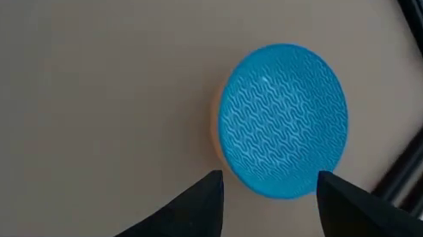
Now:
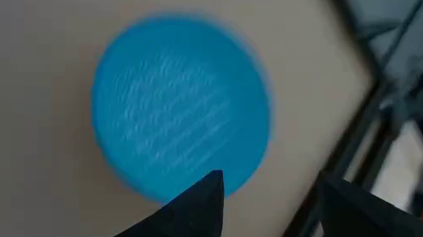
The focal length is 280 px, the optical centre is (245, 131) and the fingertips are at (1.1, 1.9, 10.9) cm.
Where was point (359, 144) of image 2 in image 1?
[420, 160]
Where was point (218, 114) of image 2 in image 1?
[299, 123]
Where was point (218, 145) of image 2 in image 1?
[297, 150]
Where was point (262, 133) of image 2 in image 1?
[335, 144]
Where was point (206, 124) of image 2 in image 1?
[287, 131]
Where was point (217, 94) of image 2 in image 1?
[302, 107]
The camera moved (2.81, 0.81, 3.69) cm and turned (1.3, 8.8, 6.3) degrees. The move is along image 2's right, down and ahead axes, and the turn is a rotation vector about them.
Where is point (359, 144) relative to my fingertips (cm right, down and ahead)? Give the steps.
Match in image 1: (420, 160)
Lens distortion: small
With the camera's turn undone = (420, 160) rotated by (-1.3, -8.8, -6.3) degrees = (368, 148)
Shift in x = 368 - 359 = 9 px, too small to triangulate
Estimated depth ≈ 33.8 cm
Right of the camera = (x - centre x) × depth / focal length = (359 - 245) × 33.8 / 280 = 13.8 cm
Down from the camera = (y - centre y) × depth / focal length = (144 - 131) × 33.8 / 280 = 1.6 cm
From the fingertips = (right, down, depth) - fingertips = (13.8, 1.6, 33.8) - (1.1, 1.9, 10.9) = (12.7, -0.3, 22.9) cm
Would closing now pinch that exact spot? no
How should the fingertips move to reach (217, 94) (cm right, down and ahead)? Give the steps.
Match in image 1: (302, 107)
Lens distortion: small
With the camera's turn undone = (302, 107) rotated by (-1.3, -8.8, -6.3) degrees = (256, 110)
Shift in x = 256 - 217 = 39 px
Pixels from centre = 256 - 245 = 11 px
Depth = (focal length × move right - pixels from centre × move ahead) / shift = (280 × 2.81 - 11 × 3.69) / 39 = (786.8 - 40.59) / 39 = 746.21 / 39 = 19.1 cm
Right of the camera = (x - centre x) × depth / focal length = (217 - 245) × 19.1 / 280 = -1.9 cm
Down from the camera = (y - centre y) × depth / focal length = (94 - 131) × 19.1 / 280 = -2.5 cm
From the fingertips = (right, down, depth) - fingertips = (-1.9, -2.5, 19.1) - (1.1, 1.9, 10.9) = (-3.0, -4.4, 8.2) cm
Would closing now pinch that exact spot? no
